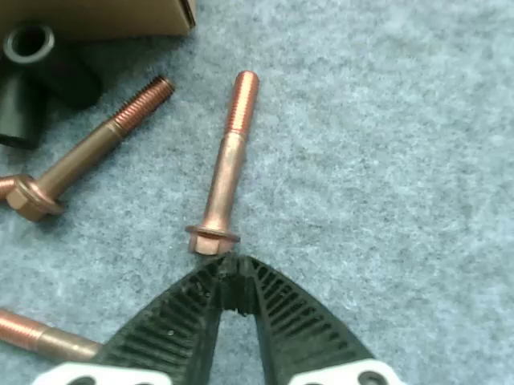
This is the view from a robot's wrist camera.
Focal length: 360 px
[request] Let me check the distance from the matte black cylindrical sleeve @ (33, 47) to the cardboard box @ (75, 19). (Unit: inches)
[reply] 0.8 in
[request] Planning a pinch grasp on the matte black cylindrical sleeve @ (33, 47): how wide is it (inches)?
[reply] 0.6 in
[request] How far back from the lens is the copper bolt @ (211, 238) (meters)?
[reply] 0.125 m
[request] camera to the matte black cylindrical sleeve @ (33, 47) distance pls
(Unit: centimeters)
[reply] 12.9 cm
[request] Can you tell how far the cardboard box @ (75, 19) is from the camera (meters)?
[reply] 0.138 m
